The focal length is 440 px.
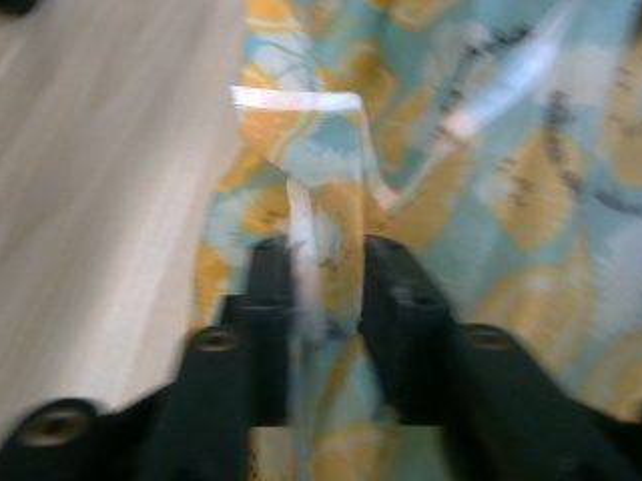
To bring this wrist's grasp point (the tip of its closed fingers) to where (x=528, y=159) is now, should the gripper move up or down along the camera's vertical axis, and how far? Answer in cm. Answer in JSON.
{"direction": "up", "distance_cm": 3.1}

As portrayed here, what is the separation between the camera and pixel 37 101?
20.9cm

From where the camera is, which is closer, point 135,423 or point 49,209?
point 135,423

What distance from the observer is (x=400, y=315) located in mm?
77

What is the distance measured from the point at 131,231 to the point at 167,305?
3.9 centimetres

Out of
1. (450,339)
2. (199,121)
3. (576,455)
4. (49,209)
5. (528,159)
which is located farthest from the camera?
(199,121)

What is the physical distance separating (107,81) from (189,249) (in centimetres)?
10.5

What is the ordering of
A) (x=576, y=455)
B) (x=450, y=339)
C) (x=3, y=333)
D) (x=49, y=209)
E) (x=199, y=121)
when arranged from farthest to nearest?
(x=199, y=121) → (x=49, y=209) → (x=3, y=333) → (x=450, y=339) → (x=576, y=455)

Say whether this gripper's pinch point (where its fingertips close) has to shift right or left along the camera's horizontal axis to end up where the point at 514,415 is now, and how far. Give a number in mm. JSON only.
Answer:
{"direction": "right", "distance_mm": 22}

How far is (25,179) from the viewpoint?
0.19m

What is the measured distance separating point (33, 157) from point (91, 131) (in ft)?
0.10

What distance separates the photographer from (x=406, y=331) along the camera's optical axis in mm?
76

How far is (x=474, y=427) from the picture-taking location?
6.2cm

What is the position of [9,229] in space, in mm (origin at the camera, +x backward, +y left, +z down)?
(-184, 139, -5)

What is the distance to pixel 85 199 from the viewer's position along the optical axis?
0.637 ft

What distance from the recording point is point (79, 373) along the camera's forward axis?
16.8cm

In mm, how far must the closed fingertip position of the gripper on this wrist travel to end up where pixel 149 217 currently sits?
116

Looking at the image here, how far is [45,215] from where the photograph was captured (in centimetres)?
18.9

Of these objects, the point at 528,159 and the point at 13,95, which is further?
the point at 13,95

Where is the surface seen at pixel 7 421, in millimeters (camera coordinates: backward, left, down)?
(-158, 120, 70)

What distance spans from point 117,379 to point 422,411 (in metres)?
0.14

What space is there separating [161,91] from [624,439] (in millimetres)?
228

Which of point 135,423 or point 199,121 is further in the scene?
point 199,121

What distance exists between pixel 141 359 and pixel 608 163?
0.17 metres

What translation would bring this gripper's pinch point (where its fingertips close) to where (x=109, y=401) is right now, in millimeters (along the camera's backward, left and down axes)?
(-51, 85, 56)

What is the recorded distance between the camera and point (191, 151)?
211 mm

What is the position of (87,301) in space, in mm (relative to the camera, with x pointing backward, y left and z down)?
(-178, 99, 26)
